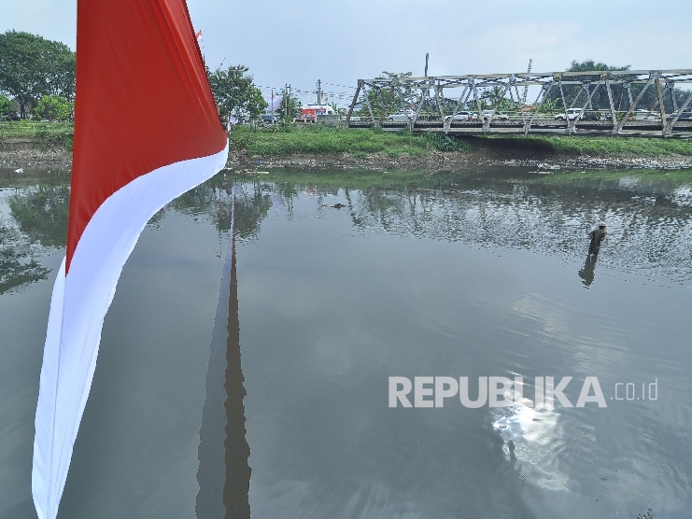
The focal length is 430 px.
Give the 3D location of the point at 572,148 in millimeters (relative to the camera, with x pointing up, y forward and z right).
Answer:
(8743, 34822, 17890)

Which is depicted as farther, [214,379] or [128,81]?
[214,379]

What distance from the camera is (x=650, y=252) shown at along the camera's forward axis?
449 inches

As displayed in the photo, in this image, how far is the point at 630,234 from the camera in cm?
1326

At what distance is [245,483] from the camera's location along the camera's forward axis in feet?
13.6

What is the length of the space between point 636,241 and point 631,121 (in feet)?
66.4

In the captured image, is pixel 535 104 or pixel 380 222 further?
pixel 535 104

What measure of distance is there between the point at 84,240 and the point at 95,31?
0.66 m

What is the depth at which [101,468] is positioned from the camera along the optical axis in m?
4.22

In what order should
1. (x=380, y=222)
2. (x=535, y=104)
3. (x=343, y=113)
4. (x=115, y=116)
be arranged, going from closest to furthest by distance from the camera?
(x=115, y=116) < (x=380, y=222) < (x=535, y=104) < (x=343, y=113)

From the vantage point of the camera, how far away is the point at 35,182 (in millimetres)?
18988

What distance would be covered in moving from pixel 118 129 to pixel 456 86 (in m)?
30.0

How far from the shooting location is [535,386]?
5.82m

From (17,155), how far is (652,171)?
131 ft

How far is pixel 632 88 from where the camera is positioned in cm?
5558

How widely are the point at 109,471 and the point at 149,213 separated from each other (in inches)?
135

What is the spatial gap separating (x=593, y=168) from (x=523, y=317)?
27809 mm

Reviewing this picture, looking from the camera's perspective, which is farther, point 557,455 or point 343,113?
point 343,113

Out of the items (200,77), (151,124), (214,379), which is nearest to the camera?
(151,124)

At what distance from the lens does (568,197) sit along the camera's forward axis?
19548 millimetres

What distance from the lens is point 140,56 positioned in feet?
5.47

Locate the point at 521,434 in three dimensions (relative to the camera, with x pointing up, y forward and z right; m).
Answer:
(-1.99, 5.00, 1.99)

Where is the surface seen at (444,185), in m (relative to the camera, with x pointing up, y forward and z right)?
(3.76, 22.14, 5.00)
